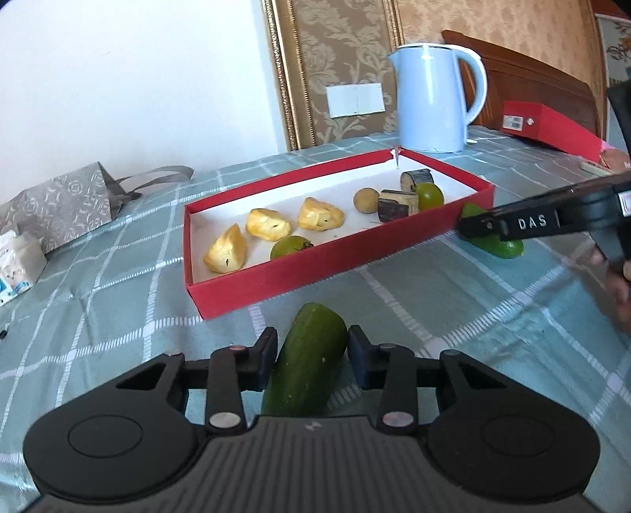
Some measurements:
<question>Is it more than 10 inches from the camera to the spot at column 515, row 142? Reply YES or NO.</question>
<answer>YES</answer>
<question>what depth is the spot at column 220, row 363 at
Answer in inches. No need to be exact.</question>
<answer>Depth: 3 inches.</answer>
<question>Which one is deeper in the image, the spot at column 378, row 200 or the spot at column 396, row 173?</question>
<answer>Probably the spot at column 396, row 173.</answer>
<question>Find the distance between the spot at column 404, row 51 and the camera. Answer in inches. No need to be exact.</question>
<answer>18 inches.</answer>
